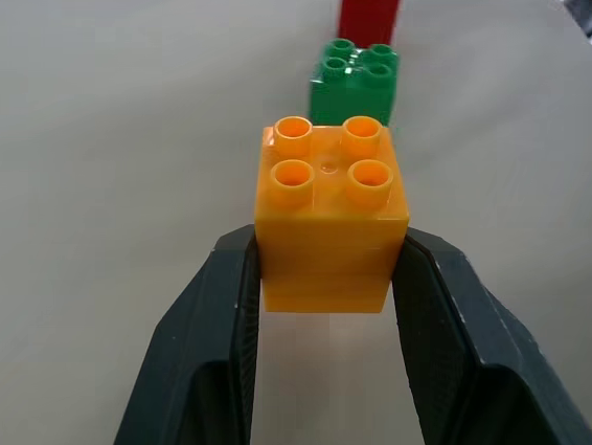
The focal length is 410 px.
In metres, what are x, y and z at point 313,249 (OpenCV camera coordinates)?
(0.004, 0.006, 0.091)

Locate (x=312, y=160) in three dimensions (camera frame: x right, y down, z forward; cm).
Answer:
(0.4, -1.4, 9.5)

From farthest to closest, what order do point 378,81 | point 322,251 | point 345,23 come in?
1. point 345,23
2. point 378,81
3. point 322,251

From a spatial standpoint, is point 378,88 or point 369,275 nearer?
point 369,275

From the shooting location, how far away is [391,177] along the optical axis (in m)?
0.084

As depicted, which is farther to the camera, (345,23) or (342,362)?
(345,23)

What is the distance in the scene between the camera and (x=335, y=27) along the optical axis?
25.3cm

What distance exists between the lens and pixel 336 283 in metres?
0.098

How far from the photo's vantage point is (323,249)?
3.56 inches

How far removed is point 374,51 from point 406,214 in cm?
11.3

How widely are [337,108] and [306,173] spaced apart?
9.2 cm

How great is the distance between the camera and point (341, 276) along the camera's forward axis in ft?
0.316

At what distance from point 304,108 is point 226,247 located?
132 millimetres

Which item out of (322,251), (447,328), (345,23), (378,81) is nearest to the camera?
(447,328)

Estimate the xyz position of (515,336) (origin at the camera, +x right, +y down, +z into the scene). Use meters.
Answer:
(0.033, 0.017, 0.063)

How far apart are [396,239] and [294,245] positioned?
22mm

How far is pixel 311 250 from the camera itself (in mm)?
91

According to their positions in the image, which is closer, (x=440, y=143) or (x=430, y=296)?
(x=430, y=296)

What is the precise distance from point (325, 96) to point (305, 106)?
0.107 feet

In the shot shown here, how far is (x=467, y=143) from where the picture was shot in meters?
0.182

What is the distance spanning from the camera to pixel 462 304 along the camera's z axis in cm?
6.6

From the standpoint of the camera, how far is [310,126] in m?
0.096
